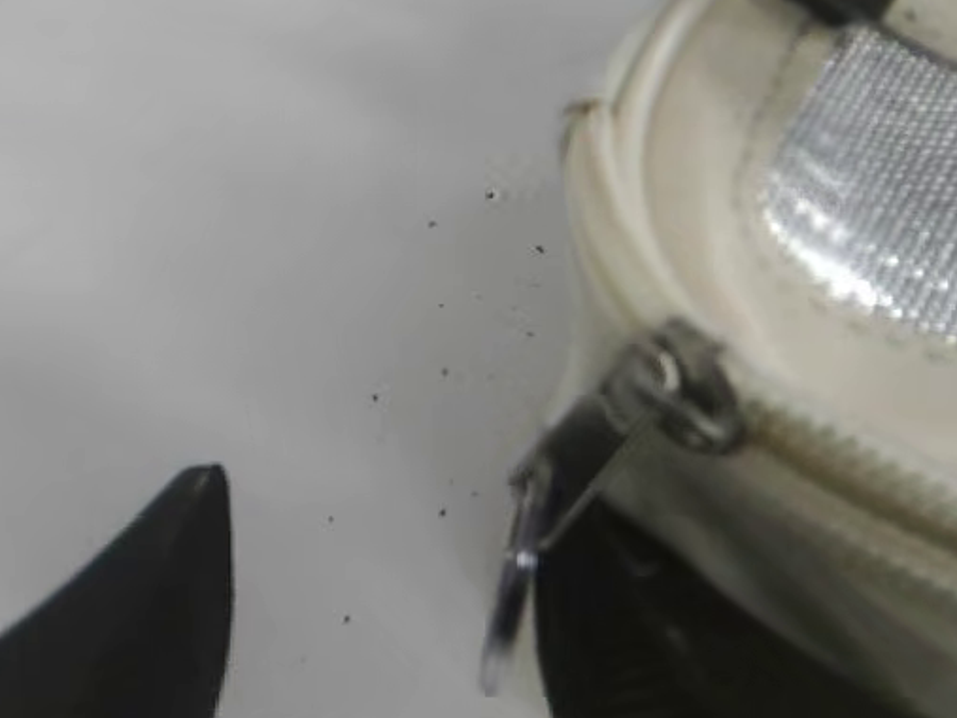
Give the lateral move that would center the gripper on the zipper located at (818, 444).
right 3.5 centimeters
